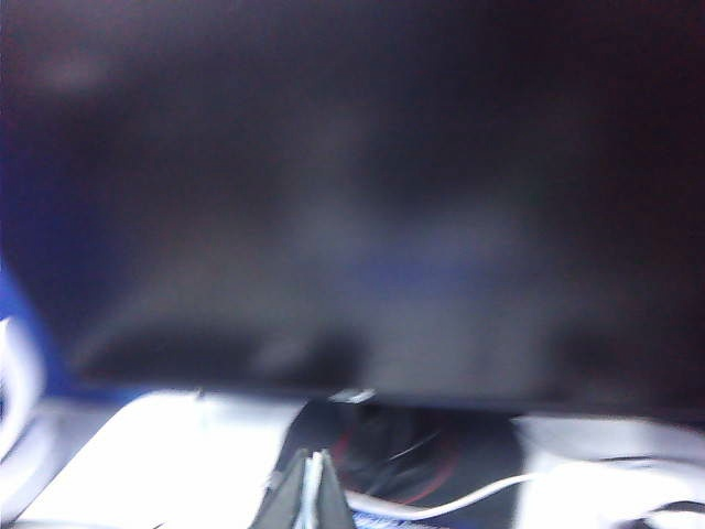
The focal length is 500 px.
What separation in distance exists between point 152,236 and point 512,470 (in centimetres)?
38.9

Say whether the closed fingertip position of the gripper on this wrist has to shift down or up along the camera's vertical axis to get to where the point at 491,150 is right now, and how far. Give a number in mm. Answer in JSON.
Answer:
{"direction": "up", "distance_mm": 101}

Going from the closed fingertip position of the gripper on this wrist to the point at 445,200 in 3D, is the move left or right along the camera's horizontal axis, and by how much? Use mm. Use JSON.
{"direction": "right", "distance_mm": 62}

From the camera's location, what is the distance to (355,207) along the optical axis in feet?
1.072

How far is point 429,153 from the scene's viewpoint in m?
0.296

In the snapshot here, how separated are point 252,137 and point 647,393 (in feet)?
1.028

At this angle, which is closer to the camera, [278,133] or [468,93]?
[468,93]

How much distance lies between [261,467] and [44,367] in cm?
42.3

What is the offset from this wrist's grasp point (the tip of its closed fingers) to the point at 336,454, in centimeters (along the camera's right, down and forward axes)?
(-1.5, 16.9, 44.6)

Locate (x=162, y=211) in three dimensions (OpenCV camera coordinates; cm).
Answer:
(-14.7, -3.9, 37.6)

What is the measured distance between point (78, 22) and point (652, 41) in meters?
0.327

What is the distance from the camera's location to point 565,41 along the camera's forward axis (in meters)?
0.248

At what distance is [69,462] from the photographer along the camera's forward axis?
26.50 inches

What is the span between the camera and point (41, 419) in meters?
0.721

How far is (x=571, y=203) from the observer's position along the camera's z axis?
0.289 metres

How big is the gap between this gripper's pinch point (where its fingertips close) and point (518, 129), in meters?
0.233

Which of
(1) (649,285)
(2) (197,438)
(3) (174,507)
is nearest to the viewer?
(1) (649,285)

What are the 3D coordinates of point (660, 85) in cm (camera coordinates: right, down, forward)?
(14.9, -8.8, 24.8)

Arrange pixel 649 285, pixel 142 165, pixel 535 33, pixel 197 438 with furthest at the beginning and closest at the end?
pixel 197 438, pixel 142 165, pixel 649 285, pixel 535 33

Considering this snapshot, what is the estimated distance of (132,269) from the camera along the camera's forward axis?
41.6 cm

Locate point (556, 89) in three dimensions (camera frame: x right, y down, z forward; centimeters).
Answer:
(10.2, -8.9, 26.0)

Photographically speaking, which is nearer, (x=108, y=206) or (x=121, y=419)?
(x=108, y=206)

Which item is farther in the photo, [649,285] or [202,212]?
[202,212]

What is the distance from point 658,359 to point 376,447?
0.273 meters

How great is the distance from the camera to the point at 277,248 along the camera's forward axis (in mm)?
362

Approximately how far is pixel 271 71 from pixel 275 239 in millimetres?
115

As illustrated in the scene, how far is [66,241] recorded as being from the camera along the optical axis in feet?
1.379
